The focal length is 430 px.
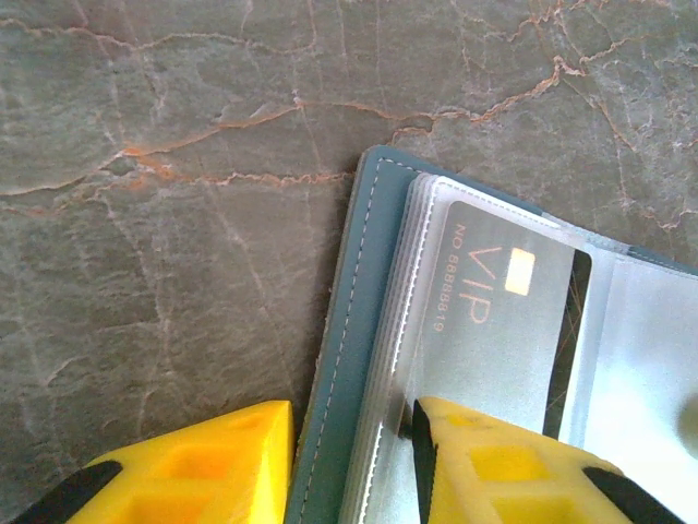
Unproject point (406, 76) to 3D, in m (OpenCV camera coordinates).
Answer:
(0.016, -0.047, 0.109)

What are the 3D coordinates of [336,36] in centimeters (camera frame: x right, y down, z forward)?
(-0.2, -5.3, 10.0)

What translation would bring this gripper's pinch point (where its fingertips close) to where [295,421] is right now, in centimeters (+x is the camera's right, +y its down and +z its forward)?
(-1.2, 0.1, 0.3)

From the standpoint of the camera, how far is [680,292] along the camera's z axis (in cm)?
14.7

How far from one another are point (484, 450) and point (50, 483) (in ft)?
0.250

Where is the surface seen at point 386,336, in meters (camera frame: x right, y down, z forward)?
(0.009, 0.016, 0.095)

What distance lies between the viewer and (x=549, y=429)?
0.384 ft

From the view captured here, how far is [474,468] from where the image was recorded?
0.065 metres

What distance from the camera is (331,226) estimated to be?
0.327 feet

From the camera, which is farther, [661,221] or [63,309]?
[661,221]

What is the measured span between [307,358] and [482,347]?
0.042 metres

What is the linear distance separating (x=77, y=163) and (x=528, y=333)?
4.26 inches

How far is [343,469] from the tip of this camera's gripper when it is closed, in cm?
1.1

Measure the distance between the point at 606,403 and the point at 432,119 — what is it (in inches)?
3.98

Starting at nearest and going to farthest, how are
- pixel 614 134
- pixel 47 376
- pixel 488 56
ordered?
pixel 47 376 < pixel 488 56 < pixel 614 134

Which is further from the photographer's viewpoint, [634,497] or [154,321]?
[154,321]

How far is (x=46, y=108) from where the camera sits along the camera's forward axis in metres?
0.076

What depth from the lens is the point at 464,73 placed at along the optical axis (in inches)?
4.59

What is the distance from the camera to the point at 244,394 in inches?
3.59

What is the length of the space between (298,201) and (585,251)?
8.3 cm

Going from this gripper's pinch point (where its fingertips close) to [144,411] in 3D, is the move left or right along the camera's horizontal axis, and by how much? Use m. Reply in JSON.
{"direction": "left", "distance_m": 0.040}

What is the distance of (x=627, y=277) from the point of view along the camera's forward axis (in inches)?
5.26

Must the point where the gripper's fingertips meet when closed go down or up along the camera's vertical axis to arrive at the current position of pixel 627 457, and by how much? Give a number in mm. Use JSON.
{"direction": "down", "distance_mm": 28}

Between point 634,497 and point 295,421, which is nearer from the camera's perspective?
point 634,497

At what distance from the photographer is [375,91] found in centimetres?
10.5

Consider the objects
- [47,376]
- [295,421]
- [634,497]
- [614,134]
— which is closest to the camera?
[634,497]
